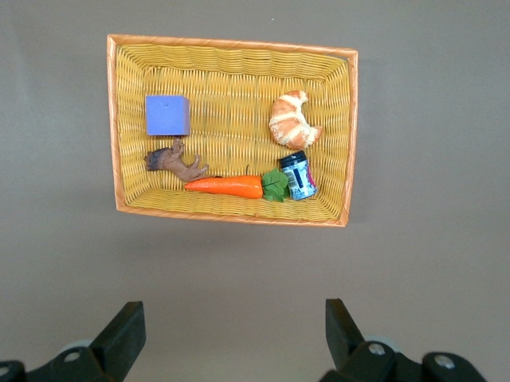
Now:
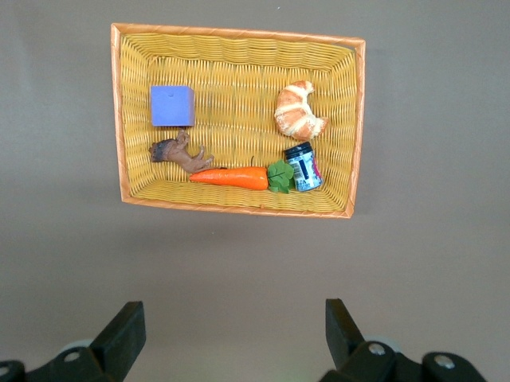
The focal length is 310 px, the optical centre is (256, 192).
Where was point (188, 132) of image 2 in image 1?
[183, 141]
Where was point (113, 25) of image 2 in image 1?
[109, 36]
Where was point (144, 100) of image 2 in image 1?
[140, 110]
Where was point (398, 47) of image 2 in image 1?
[390, 57]
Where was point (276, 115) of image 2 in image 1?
[271, 124]
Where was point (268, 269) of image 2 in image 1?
[264, 277]
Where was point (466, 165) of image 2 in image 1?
[460, 174]
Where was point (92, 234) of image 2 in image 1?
[87, 242]
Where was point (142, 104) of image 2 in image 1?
[137, 113]
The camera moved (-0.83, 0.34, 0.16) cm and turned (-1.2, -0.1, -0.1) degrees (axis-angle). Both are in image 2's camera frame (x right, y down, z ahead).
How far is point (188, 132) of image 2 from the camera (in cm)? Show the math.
Same point in image 1: (183, 141)
Lens distortion: small
Without the rotation = (183, 141) rotated by (1.2, 0.1, 0.1) degrees = (183, 134)
Disparity in x = 183 - 188 = -5 px, too small to triangulate
Estimated depth ≈ 55.6 cm
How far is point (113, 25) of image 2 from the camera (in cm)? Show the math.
Same point in image 1: (109, 36)
Lens distortion: small
Without the rotation = (109, 36) rotated by (1.2, 0.1, 0.1) degrees = (108, 28)
Disparity in x = 108 - 113 = -5 px, too small to triangulate
Estimated depth ≈ 46.0 cm
